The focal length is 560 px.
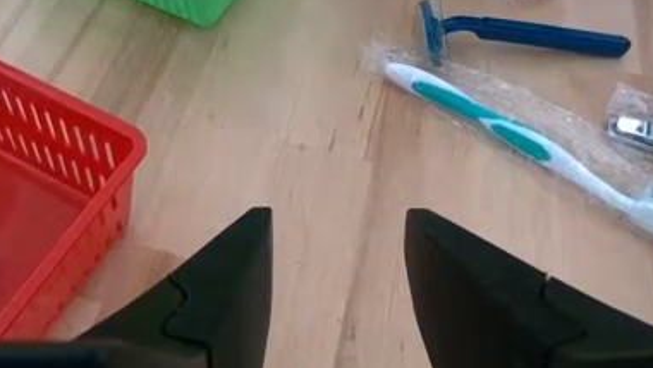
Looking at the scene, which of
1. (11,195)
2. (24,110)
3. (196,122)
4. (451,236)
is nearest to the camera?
(451,236)

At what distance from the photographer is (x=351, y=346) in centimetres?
21.9

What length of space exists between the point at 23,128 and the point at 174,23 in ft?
0.348

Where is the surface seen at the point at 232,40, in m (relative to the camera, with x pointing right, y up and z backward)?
(-0.050, 0.076, -0.287)

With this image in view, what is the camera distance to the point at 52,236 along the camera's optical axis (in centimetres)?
22.2

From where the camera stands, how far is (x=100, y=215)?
0.601ft

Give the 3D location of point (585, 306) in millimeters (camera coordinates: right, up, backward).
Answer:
(31, -14, -69)

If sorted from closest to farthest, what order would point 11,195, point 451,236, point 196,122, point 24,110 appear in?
point 451,236
point 24,110
point 11,195
point 196,122

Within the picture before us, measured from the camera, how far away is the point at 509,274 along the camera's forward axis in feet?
0.255

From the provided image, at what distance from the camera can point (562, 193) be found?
26.3 cm

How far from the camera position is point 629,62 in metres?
0.308

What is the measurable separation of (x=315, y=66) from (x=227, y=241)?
20.8cm

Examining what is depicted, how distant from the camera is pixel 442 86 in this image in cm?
27.2

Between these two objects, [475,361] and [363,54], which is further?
[363,54]

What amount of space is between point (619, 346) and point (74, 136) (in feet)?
0.627

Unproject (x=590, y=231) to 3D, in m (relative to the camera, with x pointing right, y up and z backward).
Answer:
(0.116, -0.020, -0.255)

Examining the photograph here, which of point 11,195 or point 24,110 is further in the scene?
point 11,195

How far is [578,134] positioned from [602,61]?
0.187ft

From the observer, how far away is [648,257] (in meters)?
0.252

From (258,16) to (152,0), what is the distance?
0.058m

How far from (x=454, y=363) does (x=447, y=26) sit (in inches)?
9.48

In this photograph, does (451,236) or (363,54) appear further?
(363,54)

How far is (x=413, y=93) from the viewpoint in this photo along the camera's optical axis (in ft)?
0.922
